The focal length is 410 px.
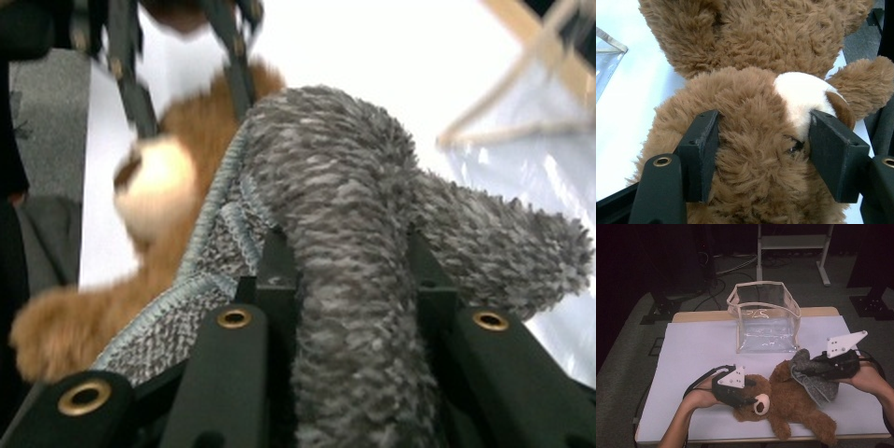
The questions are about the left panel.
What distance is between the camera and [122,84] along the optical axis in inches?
8.58

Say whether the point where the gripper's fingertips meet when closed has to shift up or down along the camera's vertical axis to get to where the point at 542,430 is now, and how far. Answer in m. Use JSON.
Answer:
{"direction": "down", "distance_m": 0.017}

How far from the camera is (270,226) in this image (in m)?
0.091

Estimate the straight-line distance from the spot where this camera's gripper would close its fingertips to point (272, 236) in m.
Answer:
0.027

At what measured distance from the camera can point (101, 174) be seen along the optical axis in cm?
33.5

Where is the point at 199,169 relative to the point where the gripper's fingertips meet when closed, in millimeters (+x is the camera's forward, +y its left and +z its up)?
(101, 60, 35)

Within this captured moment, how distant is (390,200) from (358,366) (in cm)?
3.8

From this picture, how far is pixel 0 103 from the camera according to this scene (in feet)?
1.446

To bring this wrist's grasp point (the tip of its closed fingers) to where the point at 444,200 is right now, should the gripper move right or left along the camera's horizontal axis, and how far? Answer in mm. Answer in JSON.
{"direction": "right", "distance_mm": 26}

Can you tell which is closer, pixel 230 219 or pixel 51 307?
pixel 230 219

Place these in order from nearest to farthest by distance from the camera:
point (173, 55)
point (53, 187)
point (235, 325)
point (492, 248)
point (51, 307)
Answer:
point (235, 325) < point (492, 248) < point (51, 307) < point (173, 55) < point (53, 187)

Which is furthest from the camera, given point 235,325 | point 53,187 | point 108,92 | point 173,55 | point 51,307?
point 53,187

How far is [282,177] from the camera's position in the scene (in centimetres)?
8.7

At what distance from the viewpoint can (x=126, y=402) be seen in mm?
56

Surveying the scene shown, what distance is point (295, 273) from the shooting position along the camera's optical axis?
7.7 centimetres

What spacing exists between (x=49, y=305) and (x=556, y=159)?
1.404 feet

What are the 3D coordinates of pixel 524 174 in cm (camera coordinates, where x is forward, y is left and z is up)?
(37.1, -20.8, 4.5)

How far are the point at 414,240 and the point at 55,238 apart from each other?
0.422m

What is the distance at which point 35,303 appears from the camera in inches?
8.18

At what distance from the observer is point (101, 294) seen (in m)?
0.215

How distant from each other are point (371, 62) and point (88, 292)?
38.0 cm

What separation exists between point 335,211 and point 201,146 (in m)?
0.156

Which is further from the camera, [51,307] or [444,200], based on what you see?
[51,307]

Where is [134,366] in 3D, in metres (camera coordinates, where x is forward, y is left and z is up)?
(0.084, 0.034, -0.030)

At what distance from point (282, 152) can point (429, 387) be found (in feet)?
0.177

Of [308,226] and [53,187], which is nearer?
[308,226]

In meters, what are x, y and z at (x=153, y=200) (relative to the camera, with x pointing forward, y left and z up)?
(0.211, 0.075, 0.012)
